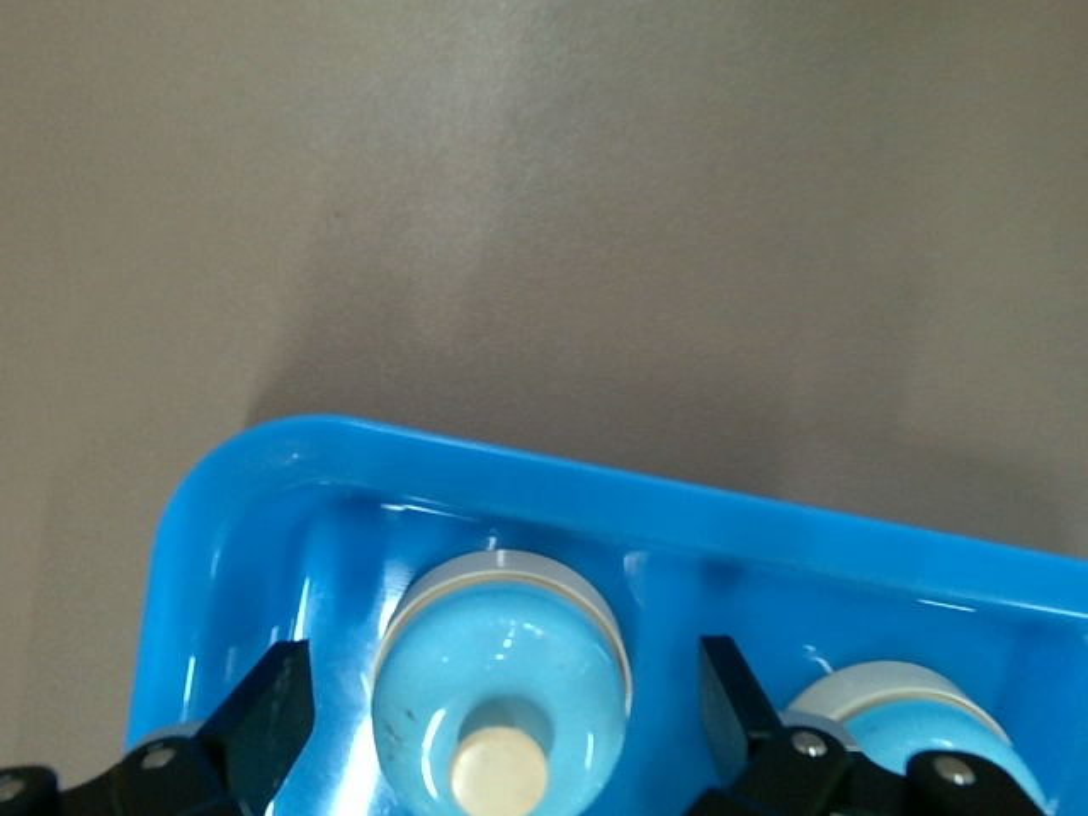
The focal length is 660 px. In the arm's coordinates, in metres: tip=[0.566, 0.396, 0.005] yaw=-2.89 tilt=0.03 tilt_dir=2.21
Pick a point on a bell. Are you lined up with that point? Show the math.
Bell: pixel (497, 684)
Spot straight below the gripper: (504, 650)
Error right in the picture ≈ 0.000 m
Error up in the picture ≈ 0.007 m (as if seen from straight overhead; perspective puts the point's pixel below the landing spot)
Picture right, in the arm's axes = (cos(yaw), sin(yaw)) = (cos(-2.89), sin(-2.89)) = (-0.969, -0.249)
Picture up, in the arm's axes = (-sin(yaw), cos(yaw)) = (0.249, -0.969)
Move = error right * picture right + error up * picture up = 0.000 * (-0.969, -0.249) + 0.007 * (0.249, -0.969) = (0.002, -0.007) m
New position = tip + move = (0.566, 0.396) + (0.002, -0.007) = (0.568, 0.389) m
Distance to move = sqrt(0.002^2 + (-0.007)^2) = 0.007 m
Lined up (within 0.02 m)? 0.007 < 0.02, so yes
